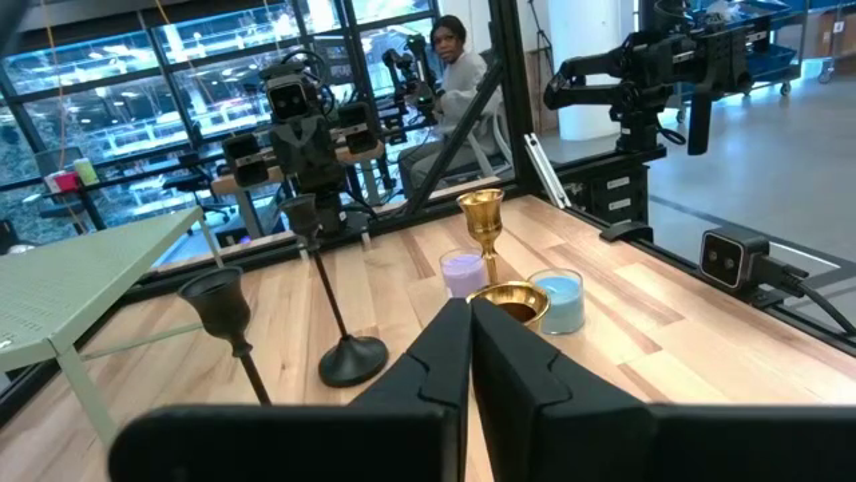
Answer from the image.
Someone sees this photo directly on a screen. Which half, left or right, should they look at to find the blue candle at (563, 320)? right
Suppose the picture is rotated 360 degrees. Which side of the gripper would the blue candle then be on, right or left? right
